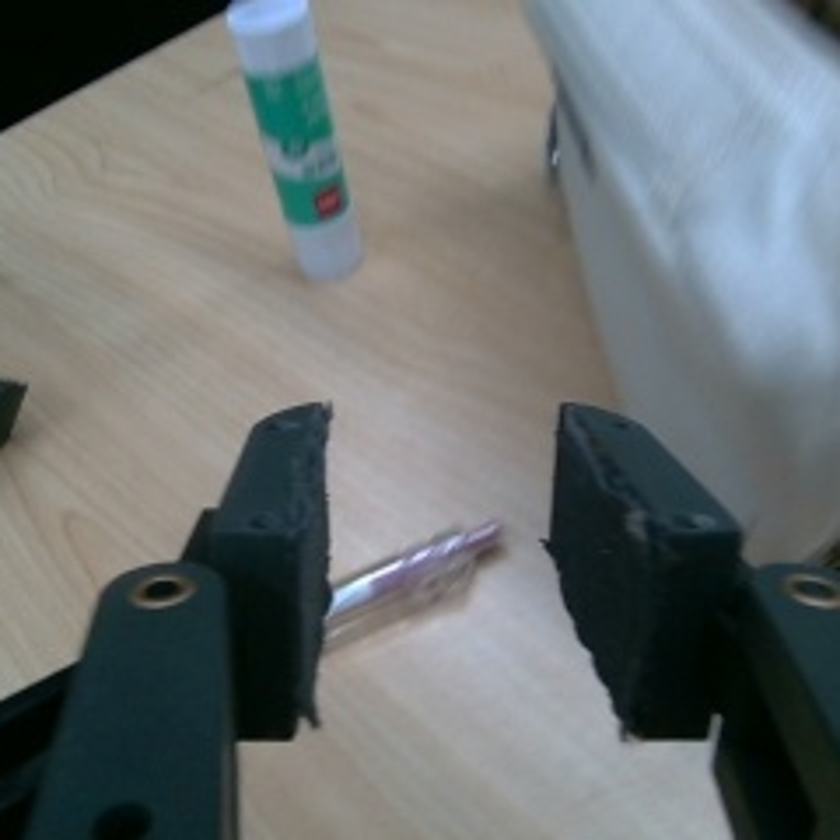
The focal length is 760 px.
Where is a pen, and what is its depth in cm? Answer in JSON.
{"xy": [411, 568], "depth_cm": 19.8}
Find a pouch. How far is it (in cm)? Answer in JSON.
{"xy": [761, 299], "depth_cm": 12.0}
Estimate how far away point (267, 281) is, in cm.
29.5
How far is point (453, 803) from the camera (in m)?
0.168
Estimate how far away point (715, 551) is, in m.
0.071
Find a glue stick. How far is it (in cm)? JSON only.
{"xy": [295, 131], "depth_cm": 24.3}
